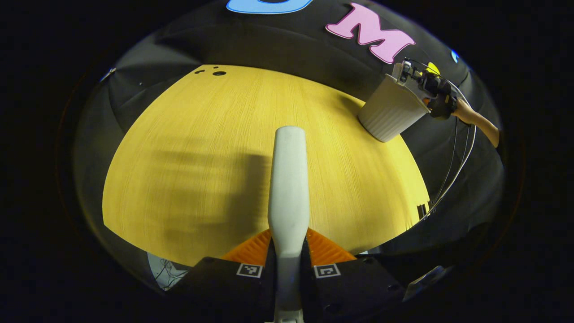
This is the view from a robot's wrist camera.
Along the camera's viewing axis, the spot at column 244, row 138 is 28 cm out.
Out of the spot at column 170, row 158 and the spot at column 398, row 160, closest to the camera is the spot at column 170, row 158.
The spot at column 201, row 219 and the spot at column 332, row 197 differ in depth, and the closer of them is the spot at column 201, row 219.
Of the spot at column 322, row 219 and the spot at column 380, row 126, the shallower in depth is the spot at column 322, row 219.
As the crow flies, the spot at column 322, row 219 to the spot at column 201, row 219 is 20 cm.
